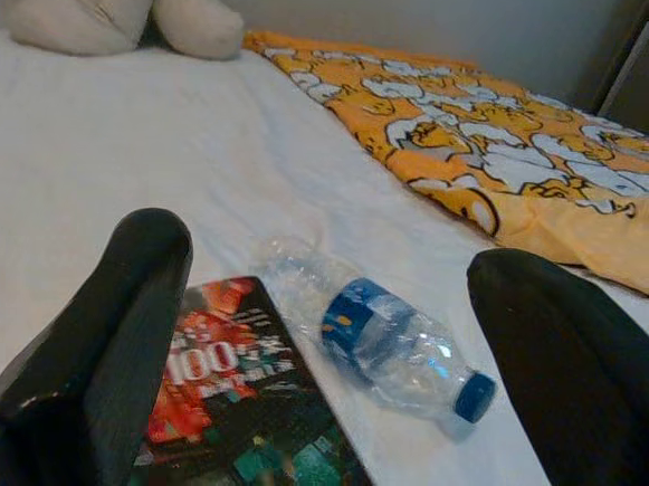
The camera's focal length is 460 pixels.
which direction does the bottle need to be dragged to reach the book, right or left?
=> left
Is the bottle wider than 20 millimetres in width?
=> yes
